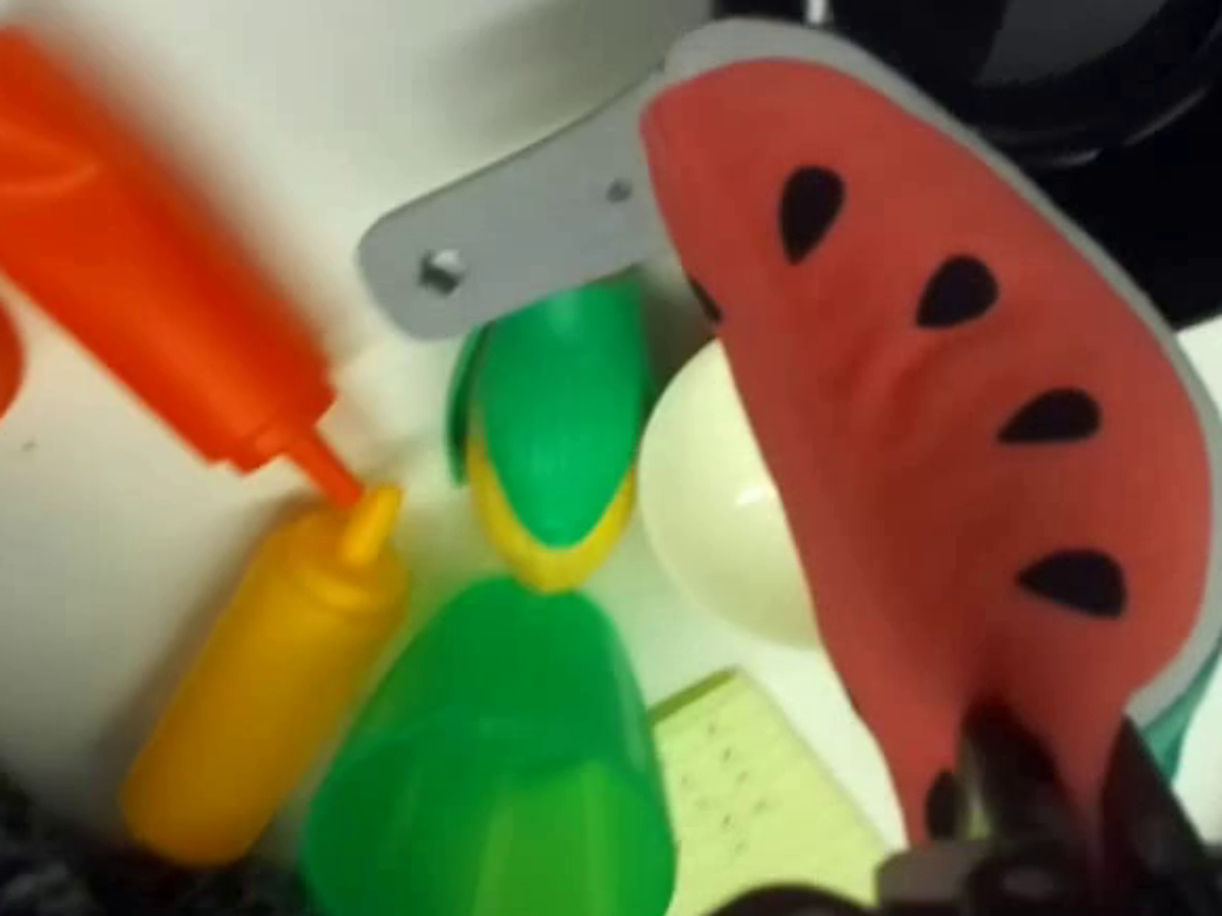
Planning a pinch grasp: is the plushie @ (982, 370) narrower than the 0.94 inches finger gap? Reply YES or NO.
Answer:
NO
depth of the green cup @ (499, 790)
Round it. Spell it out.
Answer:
fifteen inches
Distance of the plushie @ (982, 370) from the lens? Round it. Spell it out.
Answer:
seven inches
